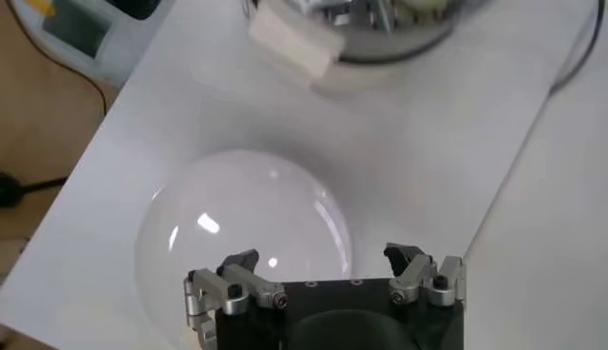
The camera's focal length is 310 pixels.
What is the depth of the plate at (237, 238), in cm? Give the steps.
Physical size ≈ 30.2 cm
Edge pixels: (136, 263), (333, 199)
Apparent size = √((333 − 136)² + (263 − 199)²) = 207 px
Depth = focal length × physical size ÷ apparent size = 310 × 30.2 ÷ 207 = 45.2 cm
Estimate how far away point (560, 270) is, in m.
0.548
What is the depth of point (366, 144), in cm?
50.1
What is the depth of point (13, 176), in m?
1.072
